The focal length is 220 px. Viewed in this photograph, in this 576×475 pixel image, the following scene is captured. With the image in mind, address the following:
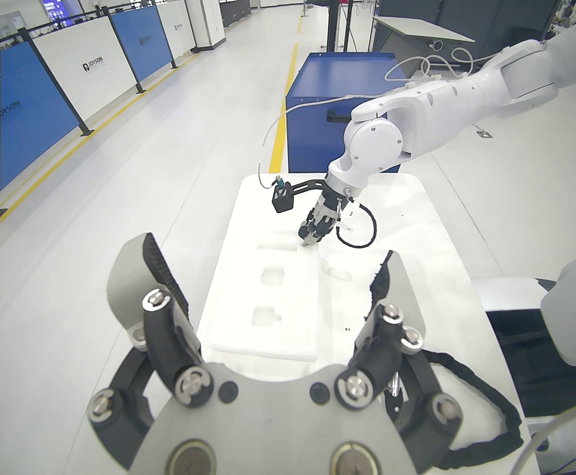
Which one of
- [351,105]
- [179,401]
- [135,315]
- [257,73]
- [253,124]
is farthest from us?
[257,73]

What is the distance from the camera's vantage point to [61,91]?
90.44 inches

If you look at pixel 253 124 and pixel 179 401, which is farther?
pixel 253 124

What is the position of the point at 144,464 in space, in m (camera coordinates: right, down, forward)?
(-0.030, 0.051, 0.045)

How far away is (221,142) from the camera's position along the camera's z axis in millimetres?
2152

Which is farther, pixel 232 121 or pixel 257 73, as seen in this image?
pixel 257 73

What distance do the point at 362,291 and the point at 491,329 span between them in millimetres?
254

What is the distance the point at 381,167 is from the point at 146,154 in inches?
97.05

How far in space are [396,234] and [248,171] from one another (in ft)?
4.88

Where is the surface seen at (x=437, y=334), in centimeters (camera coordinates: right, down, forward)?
(31.4, 18.1, 40.2)

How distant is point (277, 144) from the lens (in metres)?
2.05

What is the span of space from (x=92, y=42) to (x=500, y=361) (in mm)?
4560

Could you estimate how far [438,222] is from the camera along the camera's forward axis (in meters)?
0.58

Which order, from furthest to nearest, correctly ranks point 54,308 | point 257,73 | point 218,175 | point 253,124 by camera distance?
point 257,73, point 253,124, point 218,175, point 54,308

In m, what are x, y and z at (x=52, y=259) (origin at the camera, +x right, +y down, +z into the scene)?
(-1.556, 0.124, 1.405)

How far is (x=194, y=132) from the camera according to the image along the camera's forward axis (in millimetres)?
2345

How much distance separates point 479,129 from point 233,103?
2777 mm

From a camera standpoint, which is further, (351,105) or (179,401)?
(351,105)

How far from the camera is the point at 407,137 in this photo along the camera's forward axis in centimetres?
31.4

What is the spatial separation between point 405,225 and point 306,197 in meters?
0.30

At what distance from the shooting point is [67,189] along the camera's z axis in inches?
75.34

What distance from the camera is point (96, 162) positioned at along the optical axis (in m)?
2.16

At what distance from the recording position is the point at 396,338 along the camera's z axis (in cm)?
7.5
